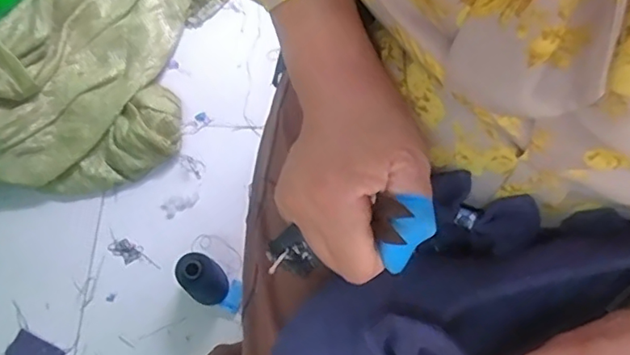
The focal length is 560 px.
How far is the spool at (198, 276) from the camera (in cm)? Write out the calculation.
Opposite edges: (179, 259), (225, 299)
Actual span ~ 8.3 cm
Span in the image = sqrt((225 - 179)**2 + (299 - 259)**2) = 61 px
Depth = focal length * actual span / span in the image = 560 * 8.3 / 61 = 76.2 cm
